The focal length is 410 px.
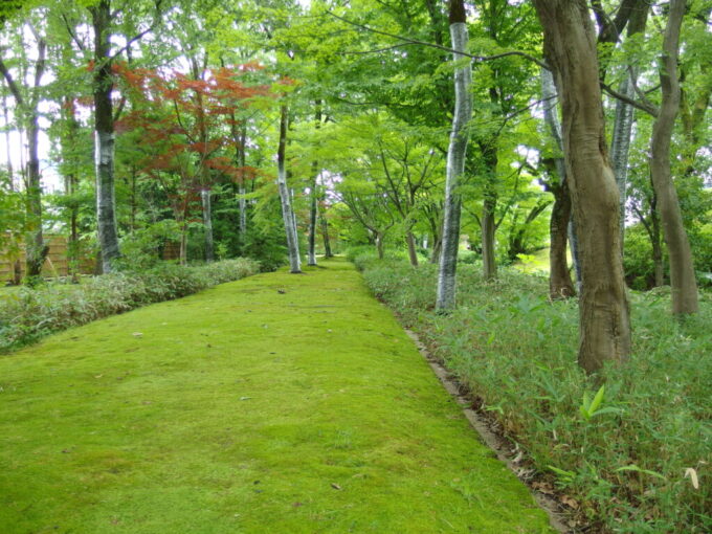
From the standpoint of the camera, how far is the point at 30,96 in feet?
30.6

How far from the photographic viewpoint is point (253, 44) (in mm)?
7746

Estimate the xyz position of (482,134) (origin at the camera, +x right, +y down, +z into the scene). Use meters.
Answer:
(1.54, -1.61, 4.97)

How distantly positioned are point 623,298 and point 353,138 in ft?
23.8

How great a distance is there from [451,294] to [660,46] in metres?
3.40

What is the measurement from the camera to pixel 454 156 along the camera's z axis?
5656mm

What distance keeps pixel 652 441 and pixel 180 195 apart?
12.3 m

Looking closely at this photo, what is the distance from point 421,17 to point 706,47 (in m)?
4.58

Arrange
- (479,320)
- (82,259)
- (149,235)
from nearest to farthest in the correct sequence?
(479,320)
(149,235)
(82,259)

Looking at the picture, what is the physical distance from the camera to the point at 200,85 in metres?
10.1

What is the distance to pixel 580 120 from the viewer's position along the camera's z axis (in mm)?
2484

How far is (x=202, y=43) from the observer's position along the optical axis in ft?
28.6

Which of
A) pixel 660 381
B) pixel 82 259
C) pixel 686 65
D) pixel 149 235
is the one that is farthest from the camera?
pixel 82 259

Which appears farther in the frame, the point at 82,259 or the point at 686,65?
the point at 82,259

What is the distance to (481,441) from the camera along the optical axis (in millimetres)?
2438

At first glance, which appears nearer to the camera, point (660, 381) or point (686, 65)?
point (660, 381)

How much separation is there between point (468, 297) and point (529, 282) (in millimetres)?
2248

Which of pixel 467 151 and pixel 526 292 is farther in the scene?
pixel 467 151

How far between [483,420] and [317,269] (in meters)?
11.7

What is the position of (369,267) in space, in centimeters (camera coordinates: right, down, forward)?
(40, 2, 1261)

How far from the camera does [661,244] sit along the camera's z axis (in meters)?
9.64

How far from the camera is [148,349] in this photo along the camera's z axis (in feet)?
12.9

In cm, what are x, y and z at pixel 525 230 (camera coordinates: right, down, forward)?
(532, -114, 1284)
